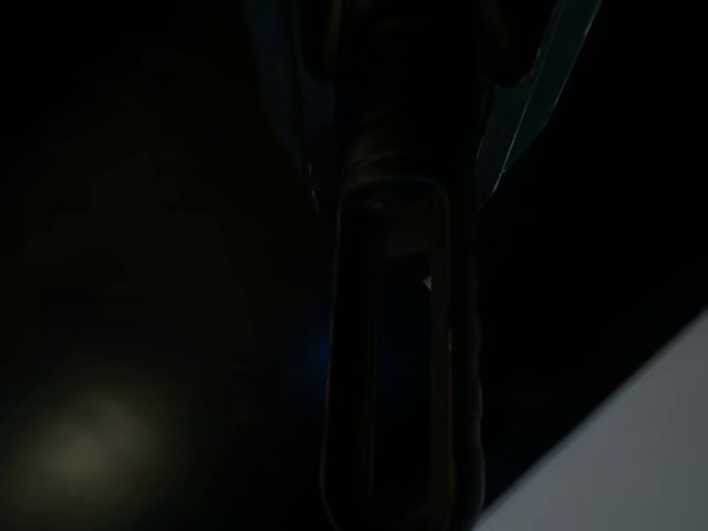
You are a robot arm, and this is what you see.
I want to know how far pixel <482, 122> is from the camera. 6.7 cm
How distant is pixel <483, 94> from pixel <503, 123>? 0.7 cm
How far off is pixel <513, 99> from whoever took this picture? 6.7 cm
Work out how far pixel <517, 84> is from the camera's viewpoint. 6.5 cm
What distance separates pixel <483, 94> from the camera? 6.5 cm
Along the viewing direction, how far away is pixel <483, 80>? 6.5 cm
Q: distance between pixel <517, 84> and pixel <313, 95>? 3.0 cm
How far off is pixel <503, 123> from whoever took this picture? 7.0 cm
